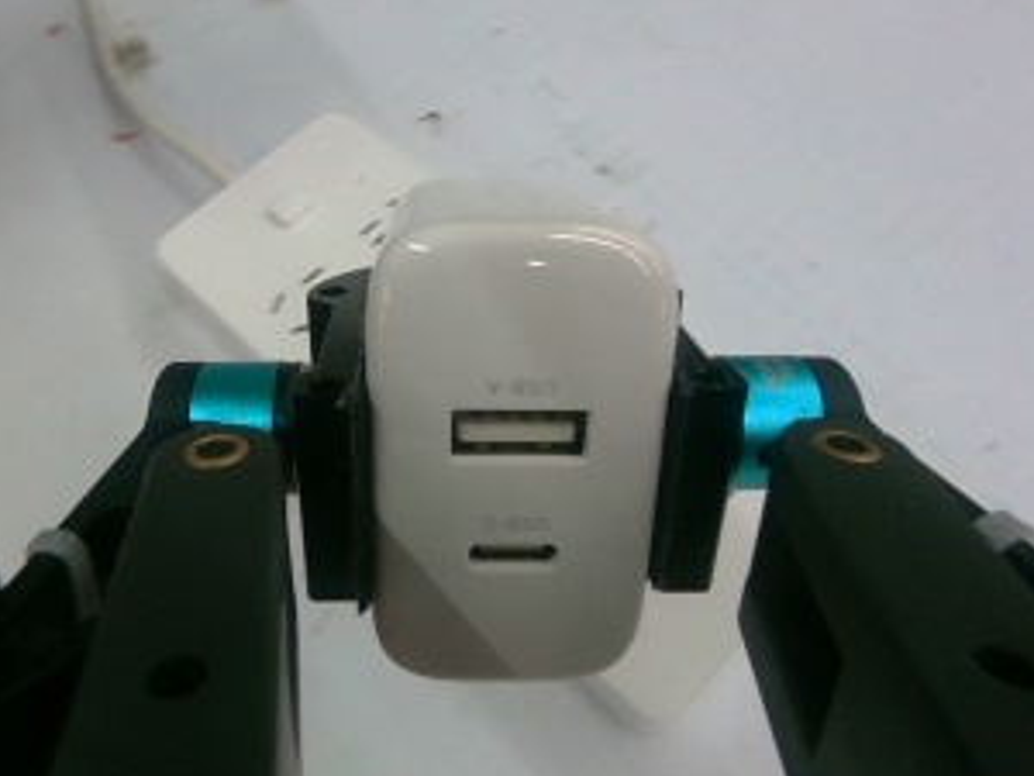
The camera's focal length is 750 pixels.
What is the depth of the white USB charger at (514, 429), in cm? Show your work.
Real size ≈ 3.4 cm
Endpoints: (373, 429), (660, 429)
Size in the image = 660 - 373 = 287 px
Depth = focal length * real size / size in the image = 750 * 3.4 / 287 = 8.9 cm
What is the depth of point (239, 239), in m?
0.253
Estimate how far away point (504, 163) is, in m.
0.295
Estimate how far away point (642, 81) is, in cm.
30.8
